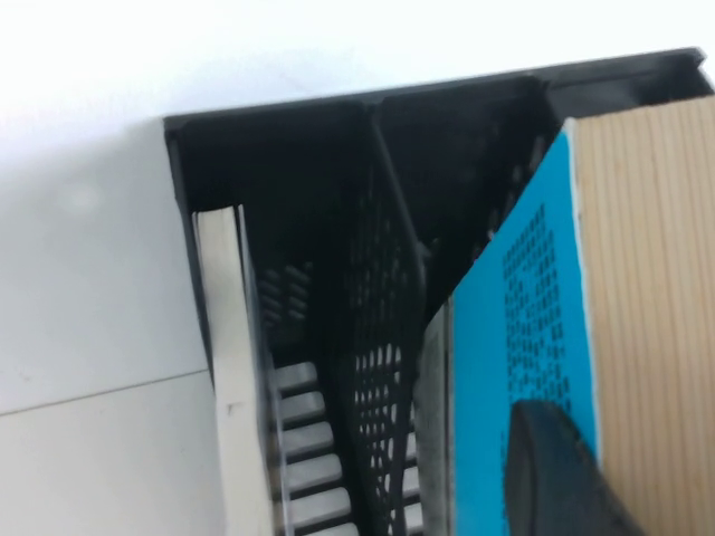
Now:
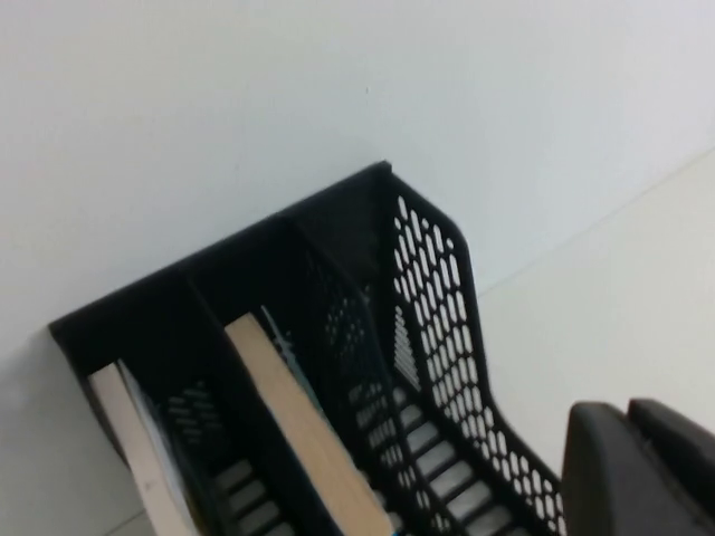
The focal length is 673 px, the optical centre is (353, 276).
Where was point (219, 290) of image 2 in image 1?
[393, 160]
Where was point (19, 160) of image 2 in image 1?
out of view
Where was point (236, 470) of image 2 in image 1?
[298, 371]
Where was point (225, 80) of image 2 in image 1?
out of view
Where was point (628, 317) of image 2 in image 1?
out of view
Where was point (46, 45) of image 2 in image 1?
out of view
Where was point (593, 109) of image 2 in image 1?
out of view
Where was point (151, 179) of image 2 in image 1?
out of view
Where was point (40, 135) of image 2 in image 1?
out of view
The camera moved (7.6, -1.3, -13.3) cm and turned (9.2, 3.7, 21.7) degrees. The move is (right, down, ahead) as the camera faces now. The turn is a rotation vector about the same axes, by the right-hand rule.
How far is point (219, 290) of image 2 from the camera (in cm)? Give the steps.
In image 1: (393, 160)
Lens distortion: small
Without the rotation = (393, 160) rotated by (-9.2, -3.7, -21.7) degrees = (325, 268)
Parallax in x = 325 - 219 = 106 px
Pixels from centre = 325 - 353 = -28 px
Depth = (focal length * move right - pixels from centre * move ahead) / parallax = (673 * 7.6 - (-28) * (-13.3)) / 106 = (5114.8 - 372.4) / 106 = 4742.4 / 106 = 44.7 cm
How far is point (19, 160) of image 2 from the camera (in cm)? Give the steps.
In image 1: out of view, so can't triangulate
Depth ≈ 31.8 cm
